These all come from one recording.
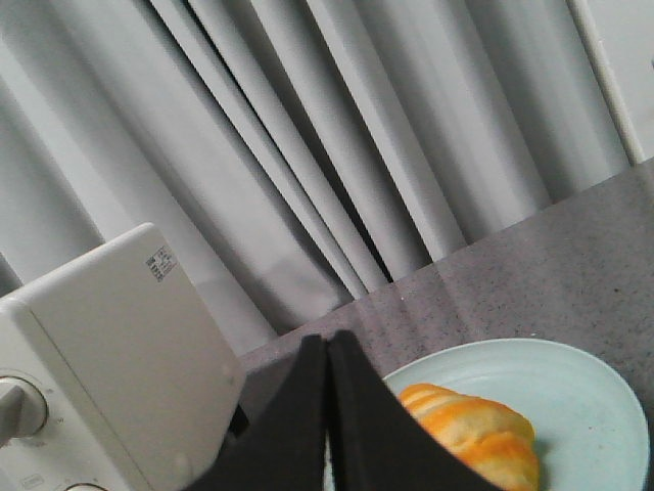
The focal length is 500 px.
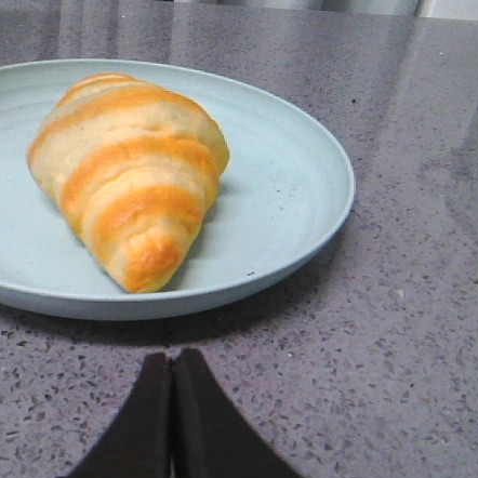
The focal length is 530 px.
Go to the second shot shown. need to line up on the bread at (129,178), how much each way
Left: 1.6cm, up: 2.7cm
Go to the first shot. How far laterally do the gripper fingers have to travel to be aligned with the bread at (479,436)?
Right: 7.4cm
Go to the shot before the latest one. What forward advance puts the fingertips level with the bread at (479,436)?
9.9cm
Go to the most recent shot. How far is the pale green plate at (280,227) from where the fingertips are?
13.0cm
